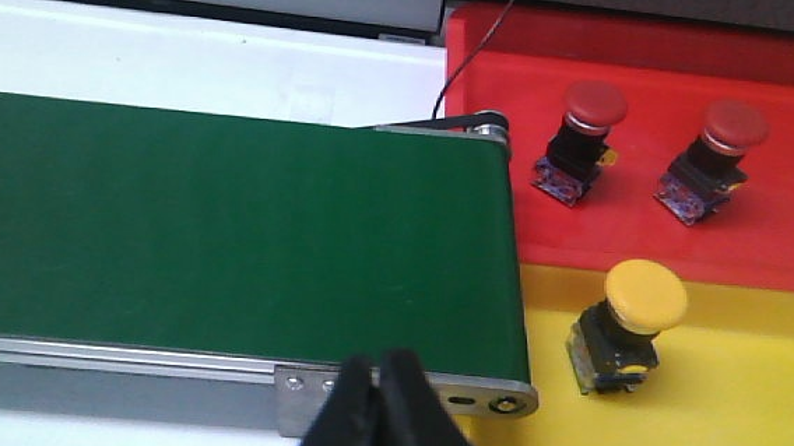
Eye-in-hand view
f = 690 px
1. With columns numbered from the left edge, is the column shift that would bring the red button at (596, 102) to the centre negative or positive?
negative
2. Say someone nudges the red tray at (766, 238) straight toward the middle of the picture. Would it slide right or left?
left
